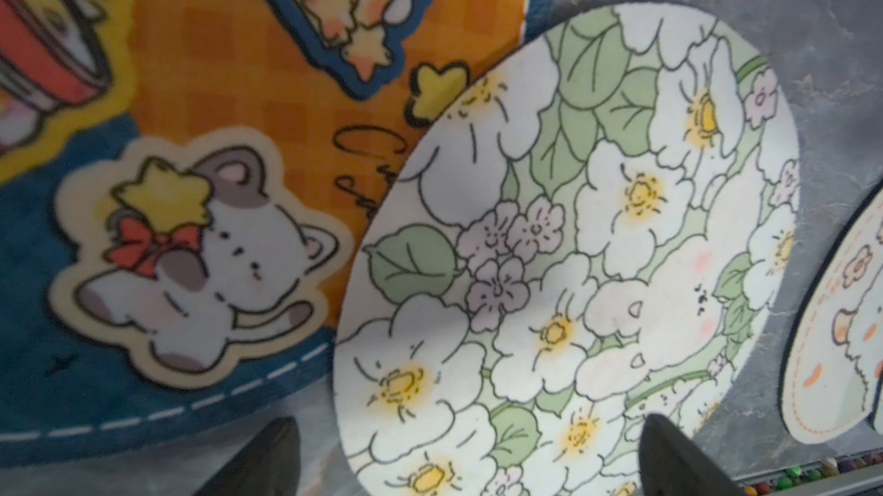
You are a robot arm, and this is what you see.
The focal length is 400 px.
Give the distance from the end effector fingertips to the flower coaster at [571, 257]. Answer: 5.8 centimeters
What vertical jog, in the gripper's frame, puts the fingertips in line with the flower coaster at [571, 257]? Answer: up: 2.1 centimeters
